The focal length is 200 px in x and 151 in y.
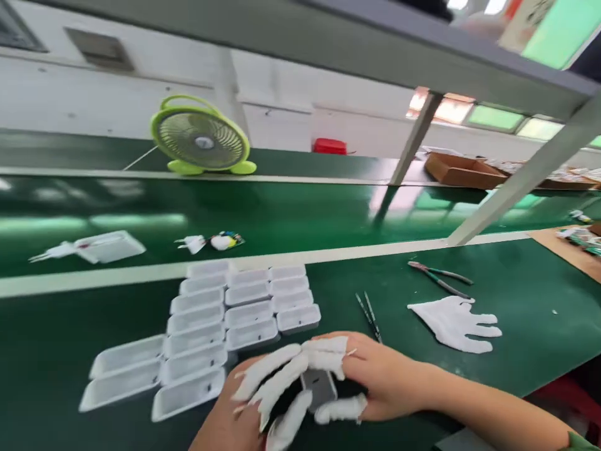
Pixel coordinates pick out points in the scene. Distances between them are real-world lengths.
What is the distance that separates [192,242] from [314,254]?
0.792ft

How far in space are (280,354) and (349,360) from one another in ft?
0.231

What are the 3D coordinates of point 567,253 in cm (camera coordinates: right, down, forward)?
(85.0, 12.2, 40.1)

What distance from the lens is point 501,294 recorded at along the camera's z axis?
320 millimetres

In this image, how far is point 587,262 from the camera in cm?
36.9

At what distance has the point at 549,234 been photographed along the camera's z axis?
468 millimetres

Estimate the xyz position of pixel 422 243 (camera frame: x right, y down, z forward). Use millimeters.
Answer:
(339, 69, 484)

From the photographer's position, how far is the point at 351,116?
1.629 meters

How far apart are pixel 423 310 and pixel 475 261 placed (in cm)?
26.4

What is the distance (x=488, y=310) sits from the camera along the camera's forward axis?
0.958ft

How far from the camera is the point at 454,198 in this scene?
0.852 meters

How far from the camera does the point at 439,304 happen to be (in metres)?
0.316

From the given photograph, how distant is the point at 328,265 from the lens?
398mm

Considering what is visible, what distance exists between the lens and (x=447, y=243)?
464 millimetres

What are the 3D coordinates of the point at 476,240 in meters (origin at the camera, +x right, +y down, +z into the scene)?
(0.521, 0.058, 0.462)
